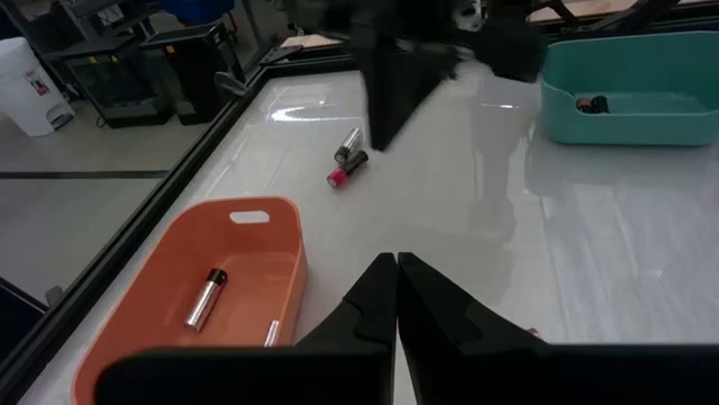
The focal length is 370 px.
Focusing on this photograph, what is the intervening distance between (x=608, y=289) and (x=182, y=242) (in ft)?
1.017

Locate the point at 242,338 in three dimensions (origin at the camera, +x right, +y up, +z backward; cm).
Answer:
(-8.7, -9.5, -26.2)

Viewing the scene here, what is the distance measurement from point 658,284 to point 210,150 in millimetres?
459

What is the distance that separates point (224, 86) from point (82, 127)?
296.1cm

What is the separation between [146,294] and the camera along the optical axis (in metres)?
0.252

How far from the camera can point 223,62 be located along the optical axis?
86.24 inches

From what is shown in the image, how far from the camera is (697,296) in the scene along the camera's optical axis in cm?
22.6

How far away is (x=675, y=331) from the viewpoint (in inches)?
8.44

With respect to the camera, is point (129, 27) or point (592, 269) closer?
point (592, 269)

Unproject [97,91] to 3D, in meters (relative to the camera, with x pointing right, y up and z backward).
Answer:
(-1.852, 0.798, -2.517)

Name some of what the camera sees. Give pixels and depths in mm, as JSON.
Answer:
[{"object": "orange tray", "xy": [253, 270], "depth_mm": 304}]

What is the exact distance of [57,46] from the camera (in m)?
3.034

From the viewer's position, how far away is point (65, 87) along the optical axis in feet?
10.013

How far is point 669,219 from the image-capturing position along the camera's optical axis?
268mm

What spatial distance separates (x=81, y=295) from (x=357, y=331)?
0.344 metres

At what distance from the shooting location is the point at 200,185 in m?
0.413

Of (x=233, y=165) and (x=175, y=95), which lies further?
(x=175, y=95)

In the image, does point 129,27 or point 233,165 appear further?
point 129,27
